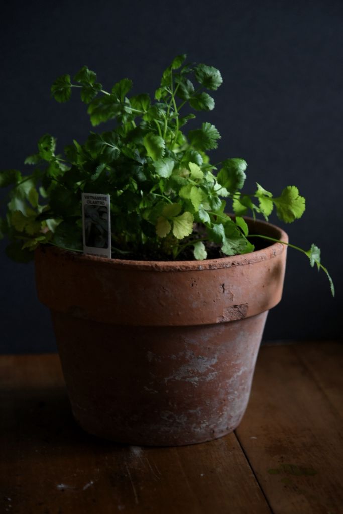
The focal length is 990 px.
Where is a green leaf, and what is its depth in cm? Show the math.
Location: (317, 261)
Endpoints: (311, 247), (334, 295)
Size in pixels = sqrt((334 - 311)^2 + (295 - 247)^2) = 53 px
True size: about 4.6 cm
Depth = focal length * true size / size in pixels = 990 * 4.6 / 53 = 85.9 cm
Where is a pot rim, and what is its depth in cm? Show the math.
Location: (194, 264)
Endpoints: (41, 250), (284, 245)
Size in pixels = sqrt((284 - 41)^2 + (250 - 245)^2) = 243 px
True size: about 19.7 cm
Depth = focal length * true size / size in pixels = 990 * 19.7 / 243 = 80.3 cm
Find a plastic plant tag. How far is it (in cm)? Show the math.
Location: (97, 224)
Endpoints: (94, 194), (98, 255)
Size in pixels = sqrt((98 - 94)^2 + (255 - 194)^2) = 61 px
True size: about 5.0 cm
Depth = focal length * true size / size in pixels = 990 * 5.0 / 61 = 81.1 cm
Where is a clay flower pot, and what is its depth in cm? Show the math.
Location: (161, 339)
Endpoints: (60, 355), (263, 322)
Size in pixels = sqrt((263 - 60)^2 + (355 - 322)^2) = 206 px
True size: about 17.2 cm
Depth = focal length * true size / size in pixels = 990 * 17.2 / 206 = 82.7 cm
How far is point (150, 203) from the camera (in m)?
0.808
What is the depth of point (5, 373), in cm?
101.2
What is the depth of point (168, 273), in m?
0.783
